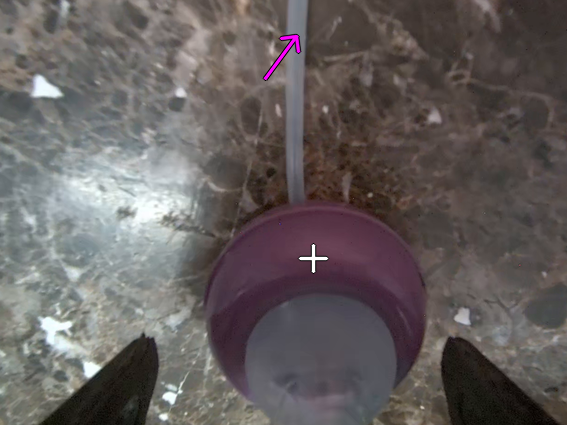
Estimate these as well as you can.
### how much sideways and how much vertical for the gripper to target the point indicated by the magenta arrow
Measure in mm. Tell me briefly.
I'd say 1 mm to the left and 82 mm up.

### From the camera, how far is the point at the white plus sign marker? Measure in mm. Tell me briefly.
The depth is 78 mm.

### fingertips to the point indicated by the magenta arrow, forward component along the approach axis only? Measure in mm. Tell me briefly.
It's 28 mm.

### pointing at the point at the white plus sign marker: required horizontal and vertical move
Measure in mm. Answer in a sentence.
The move is 4 mm to the right and 36 mm up.

